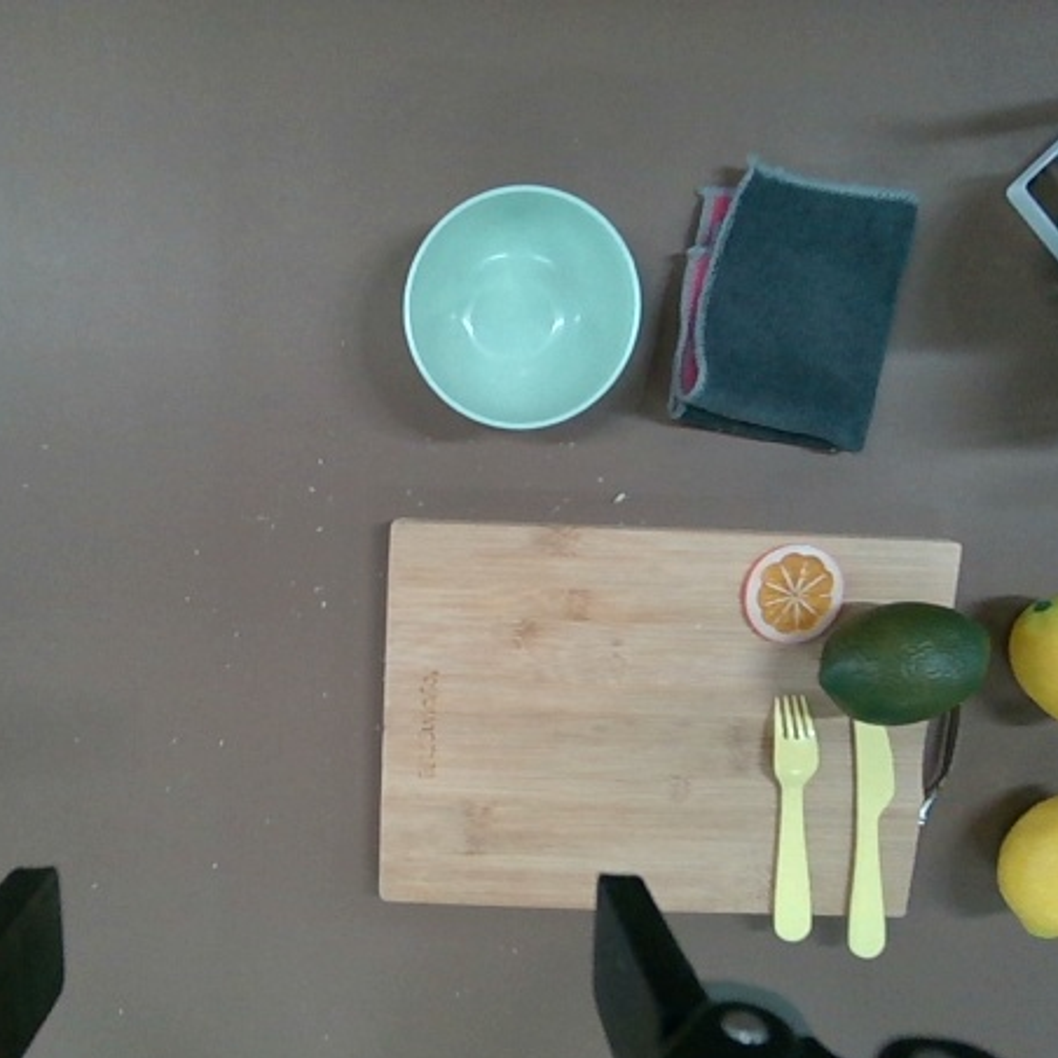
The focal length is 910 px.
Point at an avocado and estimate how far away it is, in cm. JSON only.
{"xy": [902, 661], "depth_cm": 46.8}
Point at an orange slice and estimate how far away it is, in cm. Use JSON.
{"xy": [794, 586], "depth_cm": 51.5}
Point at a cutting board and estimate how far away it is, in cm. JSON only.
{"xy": [581, 677], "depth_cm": 53.4}
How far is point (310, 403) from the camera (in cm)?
52.1
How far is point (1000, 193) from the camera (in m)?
0.493
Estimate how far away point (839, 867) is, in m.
0.551
